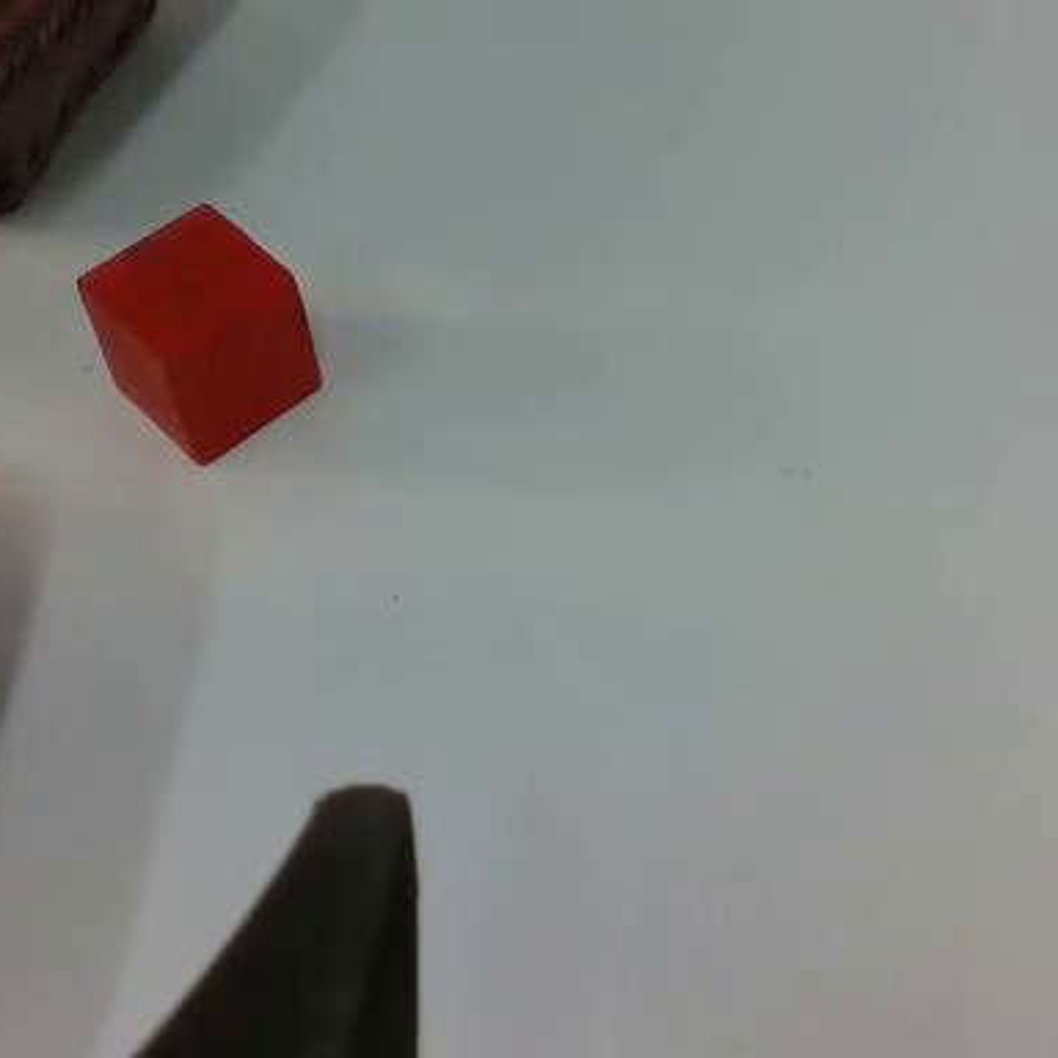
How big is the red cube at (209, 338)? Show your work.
Real size ≈ 6.6 cm
Opposite edges: (144, 240), (266, 423)
Size in the image = √((266 − 144)² + (423 − 240)²) = 220 px
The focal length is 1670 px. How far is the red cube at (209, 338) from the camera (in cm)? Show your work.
Distance from the camera = focal length × real size ÷ size in the image = 1670 × 6.6 ÷ 220 = 50.1 cm
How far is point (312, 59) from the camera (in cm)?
63.9
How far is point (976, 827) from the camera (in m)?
0.41
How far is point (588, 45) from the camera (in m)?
0.63
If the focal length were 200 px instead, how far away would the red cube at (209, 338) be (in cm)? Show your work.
Distance from the camera = focal length × real size ÷ size in the image = 200 × 6.6 ÷ 220 = 6.0 cm
